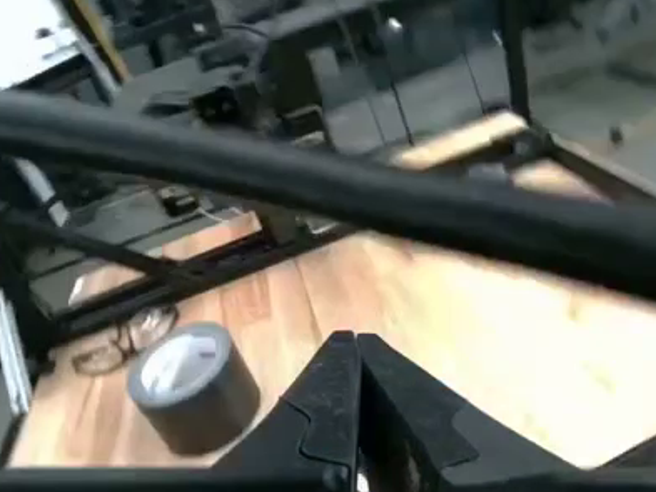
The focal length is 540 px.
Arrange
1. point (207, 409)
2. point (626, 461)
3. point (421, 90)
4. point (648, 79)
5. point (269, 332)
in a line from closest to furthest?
point (626, 461), point (207, 409), point (269, 332), point (648, 79), point (421, 90)

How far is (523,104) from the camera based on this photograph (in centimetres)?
258.1

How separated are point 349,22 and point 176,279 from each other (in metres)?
0.567

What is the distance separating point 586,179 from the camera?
0.668 meters

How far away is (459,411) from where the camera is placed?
0.071m

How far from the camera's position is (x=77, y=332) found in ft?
2.347

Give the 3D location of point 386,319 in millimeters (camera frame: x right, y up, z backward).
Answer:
(60, -77, -565)

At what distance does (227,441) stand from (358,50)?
0.766 metres

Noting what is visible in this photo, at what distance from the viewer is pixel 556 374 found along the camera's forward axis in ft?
1.466

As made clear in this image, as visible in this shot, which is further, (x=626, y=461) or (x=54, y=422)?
(x=54, y=422)

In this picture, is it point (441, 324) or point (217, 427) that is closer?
point (217, 427)

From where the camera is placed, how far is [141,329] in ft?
2.184

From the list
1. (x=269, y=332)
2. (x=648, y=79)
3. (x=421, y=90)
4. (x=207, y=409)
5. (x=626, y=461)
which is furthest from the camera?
(x=421, y=90)

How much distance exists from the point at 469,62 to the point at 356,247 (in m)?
3.167

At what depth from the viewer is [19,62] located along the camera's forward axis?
264.4 cm

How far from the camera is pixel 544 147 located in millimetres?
734

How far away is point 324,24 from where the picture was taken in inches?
37.84

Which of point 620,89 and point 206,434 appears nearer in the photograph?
point 206,434

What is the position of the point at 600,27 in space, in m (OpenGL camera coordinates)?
(1.677, 1.351, -3.423)

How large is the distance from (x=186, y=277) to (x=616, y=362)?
1.650 feet

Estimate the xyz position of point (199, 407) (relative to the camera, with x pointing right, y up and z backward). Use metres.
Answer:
(-0.111, -0.140, -0.456)

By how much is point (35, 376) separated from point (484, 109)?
267.9cm

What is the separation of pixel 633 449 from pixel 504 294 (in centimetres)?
20.1
